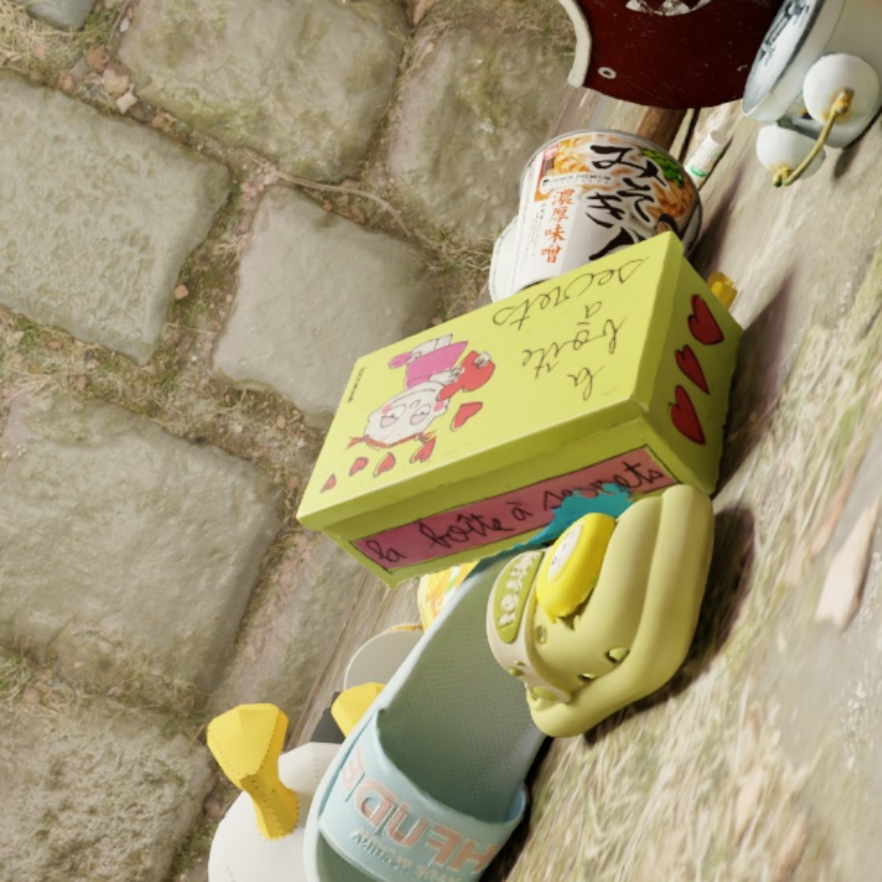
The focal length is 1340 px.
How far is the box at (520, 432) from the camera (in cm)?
69.5
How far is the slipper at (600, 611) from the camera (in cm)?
61.9
